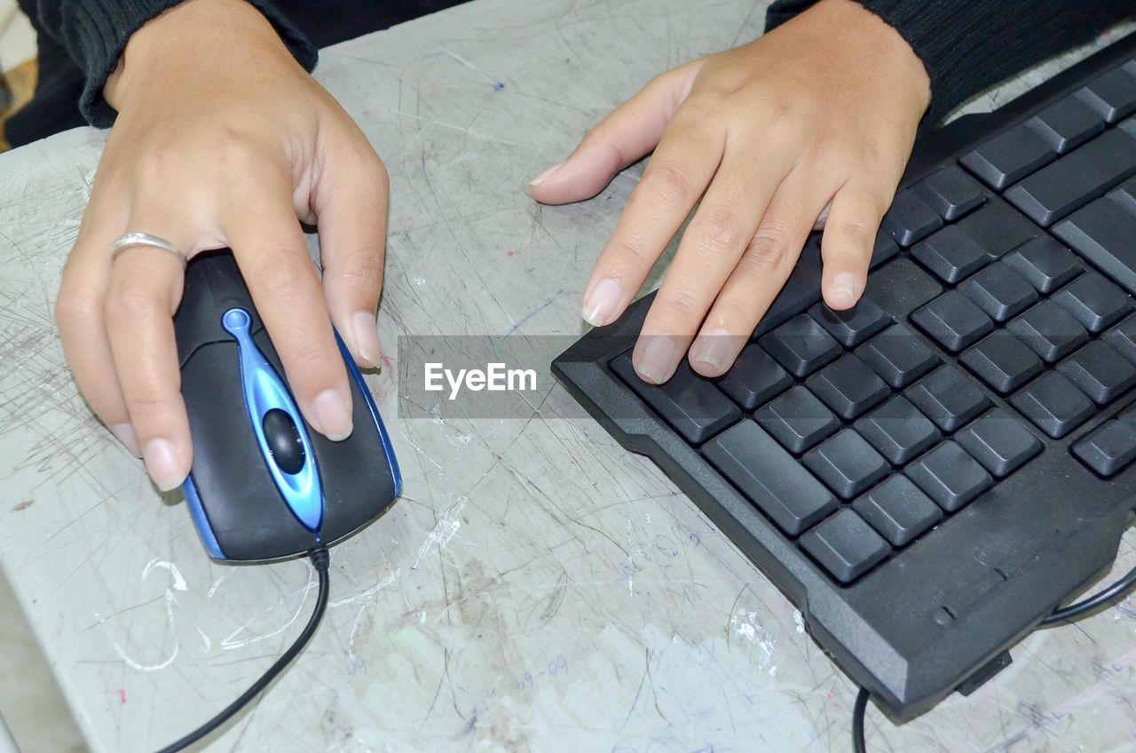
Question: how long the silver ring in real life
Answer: 21 mm

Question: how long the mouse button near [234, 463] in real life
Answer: 59 mm

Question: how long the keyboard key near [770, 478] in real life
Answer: 36 mm

